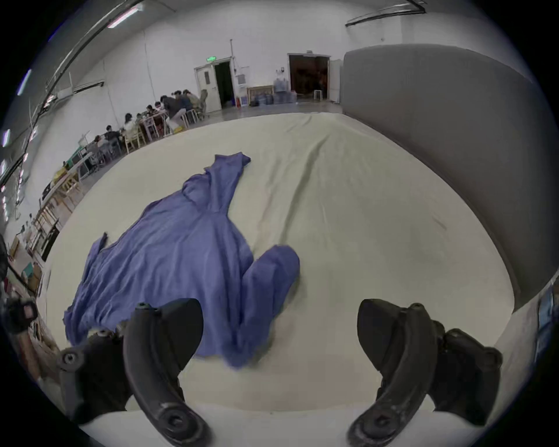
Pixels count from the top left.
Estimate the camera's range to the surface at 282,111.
approximately 3855mm
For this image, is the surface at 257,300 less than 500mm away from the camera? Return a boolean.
true
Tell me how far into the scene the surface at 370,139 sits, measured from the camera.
approximately 595mm
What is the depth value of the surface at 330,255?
approximately 242mm
